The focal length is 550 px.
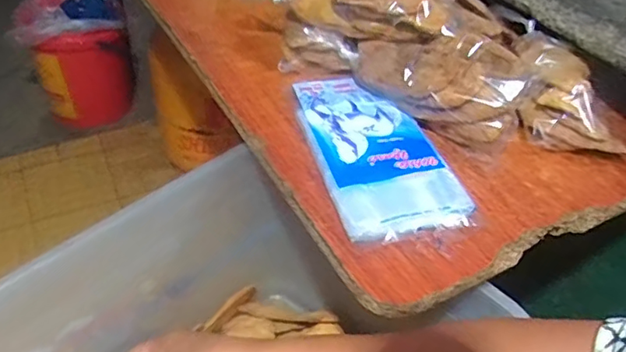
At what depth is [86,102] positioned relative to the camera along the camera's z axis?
5.281 feet

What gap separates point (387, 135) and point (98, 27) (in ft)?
4.084

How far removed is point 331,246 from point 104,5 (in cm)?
132.2

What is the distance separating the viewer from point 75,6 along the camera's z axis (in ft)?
4.906

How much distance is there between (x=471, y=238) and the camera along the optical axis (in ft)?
1.372

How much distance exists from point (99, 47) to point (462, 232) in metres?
1.352

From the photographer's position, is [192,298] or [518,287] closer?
[192,298]

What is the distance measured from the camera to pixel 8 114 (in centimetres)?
176.2

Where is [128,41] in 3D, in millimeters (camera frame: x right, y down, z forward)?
(-501, -365, 1497)

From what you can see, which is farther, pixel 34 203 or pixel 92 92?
pixel 92 92

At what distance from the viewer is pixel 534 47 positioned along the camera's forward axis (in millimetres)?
552

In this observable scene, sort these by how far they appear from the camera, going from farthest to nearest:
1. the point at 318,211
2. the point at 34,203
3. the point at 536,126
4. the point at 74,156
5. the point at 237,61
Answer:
the point at 74,156
the point at 34,203
the point at 237,61
the point at 536,126
the point at 318,211

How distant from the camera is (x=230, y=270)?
613 millimetres

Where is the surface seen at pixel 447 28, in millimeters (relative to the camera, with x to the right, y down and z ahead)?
(128, -141, 526)

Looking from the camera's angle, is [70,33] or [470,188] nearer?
[470,188]

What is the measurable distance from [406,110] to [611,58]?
195 millimetres

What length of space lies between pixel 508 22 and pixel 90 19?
122.4 centimetres

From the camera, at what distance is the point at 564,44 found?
0.548 metres

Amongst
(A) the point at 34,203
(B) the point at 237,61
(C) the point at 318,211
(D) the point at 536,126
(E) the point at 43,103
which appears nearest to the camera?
(C) the point at 318,211

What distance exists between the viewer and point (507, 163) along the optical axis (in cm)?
48.5

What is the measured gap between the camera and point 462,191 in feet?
1.440

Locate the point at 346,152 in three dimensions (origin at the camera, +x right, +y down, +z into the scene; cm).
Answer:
(2.8, -2.0, 46.2)
